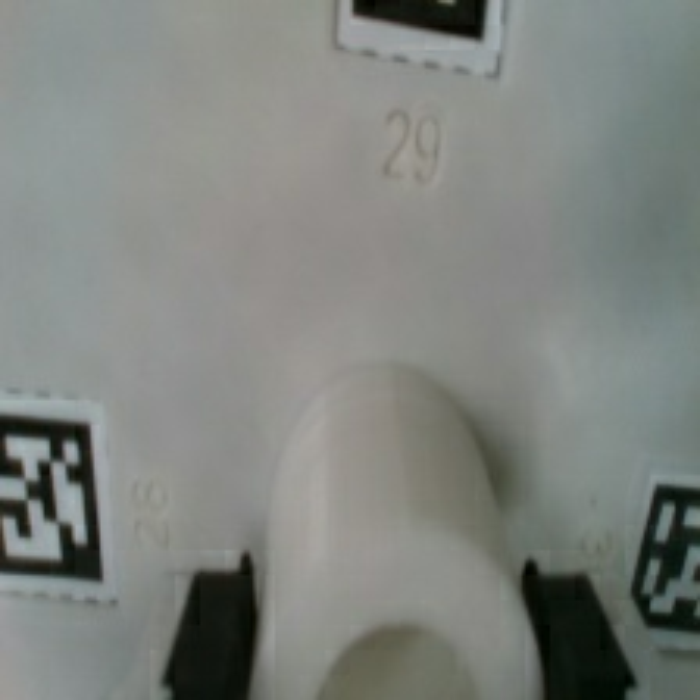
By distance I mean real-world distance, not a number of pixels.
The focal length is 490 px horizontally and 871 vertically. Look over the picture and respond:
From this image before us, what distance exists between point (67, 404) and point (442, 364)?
0.217 ft

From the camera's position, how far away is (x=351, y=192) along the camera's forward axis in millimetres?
80

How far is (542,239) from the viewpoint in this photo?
0.082m

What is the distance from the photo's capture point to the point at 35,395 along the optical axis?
87 millimetres

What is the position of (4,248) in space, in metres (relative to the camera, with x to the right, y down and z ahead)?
(-0.057, -0.009, 0.081)

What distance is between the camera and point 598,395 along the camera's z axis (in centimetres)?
8.8

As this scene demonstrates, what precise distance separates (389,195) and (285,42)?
0.021 m

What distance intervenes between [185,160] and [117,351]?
2.3cm

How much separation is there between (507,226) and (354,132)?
2.7cm

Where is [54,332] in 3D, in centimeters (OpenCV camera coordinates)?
(-5.1, -0.1, 8.4)

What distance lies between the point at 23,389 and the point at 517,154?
0.087m

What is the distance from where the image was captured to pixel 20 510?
0.300 feet

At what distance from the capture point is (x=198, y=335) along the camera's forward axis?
0.085 metres

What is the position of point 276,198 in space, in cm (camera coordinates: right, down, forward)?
(-1.3, -1.3, 8.0)

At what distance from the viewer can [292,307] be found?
0.275 ft

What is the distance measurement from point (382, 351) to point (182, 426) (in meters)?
0.037

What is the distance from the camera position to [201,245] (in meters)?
0.081

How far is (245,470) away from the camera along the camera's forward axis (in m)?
0.091
